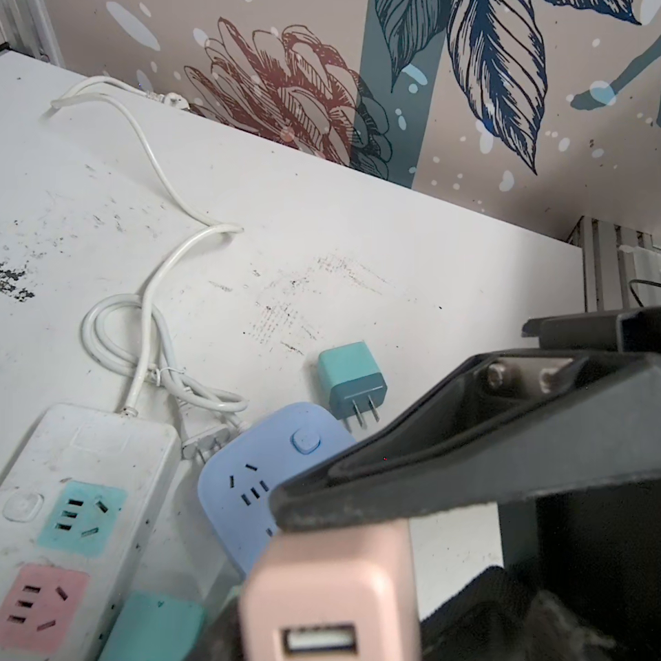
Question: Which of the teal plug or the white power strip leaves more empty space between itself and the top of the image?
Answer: the white power strip

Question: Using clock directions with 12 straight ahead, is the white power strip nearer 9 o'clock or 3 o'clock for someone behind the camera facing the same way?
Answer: 9 o'clock

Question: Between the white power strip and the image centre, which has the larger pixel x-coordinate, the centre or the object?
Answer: the centre

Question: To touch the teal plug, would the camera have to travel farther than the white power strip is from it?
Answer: yes

